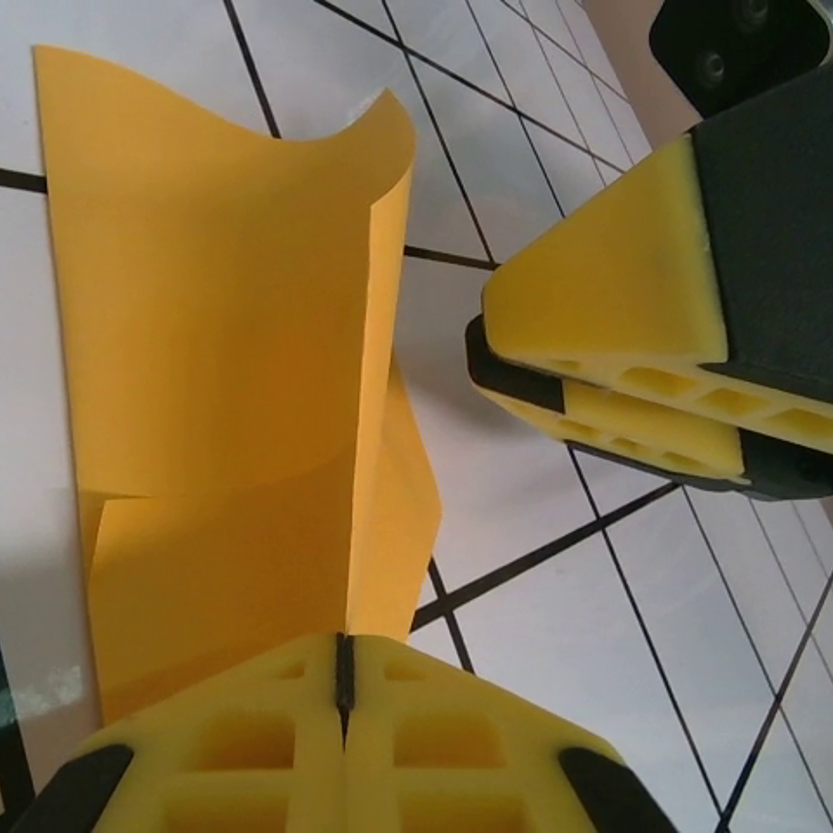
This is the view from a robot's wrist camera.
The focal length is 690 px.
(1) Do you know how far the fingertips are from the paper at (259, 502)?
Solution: 45 millimetres
